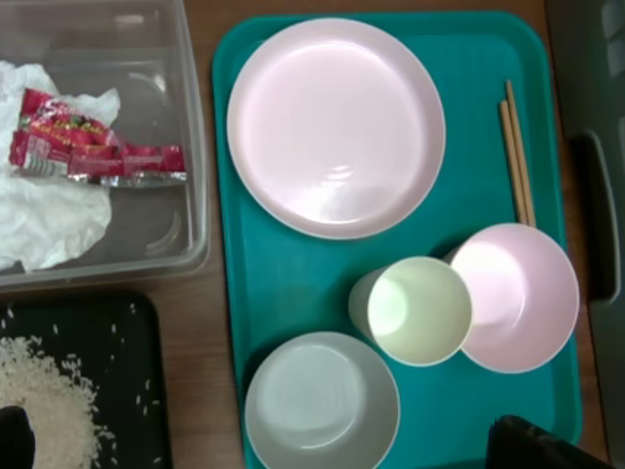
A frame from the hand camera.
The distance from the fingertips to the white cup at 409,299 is 334 millimeters.
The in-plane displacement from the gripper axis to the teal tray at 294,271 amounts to 28 millimeters right and 112 millimeters down.
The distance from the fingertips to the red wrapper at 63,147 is 330 millimeters.
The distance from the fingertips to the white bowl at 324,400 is 324 millimeters.
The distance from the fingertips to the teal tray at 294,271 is 315 millimeters.
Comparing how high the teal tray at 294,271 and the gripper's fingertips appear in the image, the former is higher.
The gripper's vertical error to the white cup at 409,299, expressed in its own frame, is 132 millimeters down.
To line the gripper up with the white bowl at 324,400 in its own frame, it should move 53 millimeters right and 209 millimeters down.
